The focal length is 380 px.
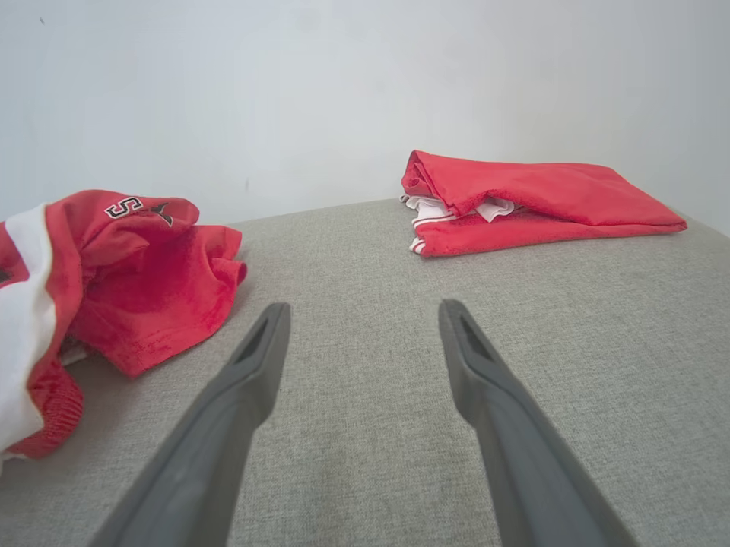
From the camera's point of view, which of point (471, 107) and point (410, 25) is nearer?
point (410, 25)

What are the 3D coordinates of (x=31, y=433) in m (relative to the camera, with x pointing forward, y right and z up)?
(0.149, -0.140, -0.067)

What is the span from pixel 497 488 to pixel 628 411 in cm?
14.4

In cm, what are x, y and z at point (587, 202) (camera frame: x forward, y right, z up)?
(31.2, 19.1, 6.1)

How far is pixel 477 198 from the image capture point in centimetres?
29.8

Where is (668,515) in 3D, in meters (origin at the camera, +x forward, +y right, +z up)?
(0.126, 0.117, -0.093)

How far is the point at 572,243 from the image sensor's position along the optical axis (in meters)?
0.293

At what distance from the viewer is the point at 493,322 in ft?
0.736

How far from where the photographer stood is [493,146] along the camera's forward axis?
57.2 cm

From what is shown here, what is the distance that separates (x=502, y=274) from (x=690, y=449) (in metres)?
0.148

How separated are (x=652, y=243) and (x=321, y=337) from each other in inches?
10.65

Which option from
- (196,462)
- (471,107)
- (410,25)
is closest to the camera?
(196,462)

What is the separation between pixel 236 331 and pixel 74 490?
0.115 metres

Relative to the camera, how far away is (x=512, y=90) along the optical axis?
53.7 centimetres

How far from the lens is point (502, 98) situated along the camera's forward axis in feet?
1.778

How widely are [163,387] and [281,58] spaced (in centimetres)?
45.5

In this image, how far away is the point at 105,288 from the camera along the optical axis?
0.232 m

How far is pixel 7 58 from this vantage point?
0.483 meters

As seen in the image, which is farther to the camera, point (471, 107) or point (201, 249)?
point (471, 107)

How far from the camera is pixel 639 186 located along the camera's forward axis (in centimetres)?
61.1

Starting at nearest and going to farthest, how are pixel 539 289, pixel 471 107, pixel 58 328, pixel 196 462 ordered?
1. pixel 196 462
2. pixel 58 328
3. pixel 539 289
4. pixel 471 107

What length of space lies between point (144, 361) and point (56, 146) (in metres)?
0.498

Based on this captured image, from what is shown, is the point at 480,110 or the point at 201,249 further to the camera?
the point at 480,110
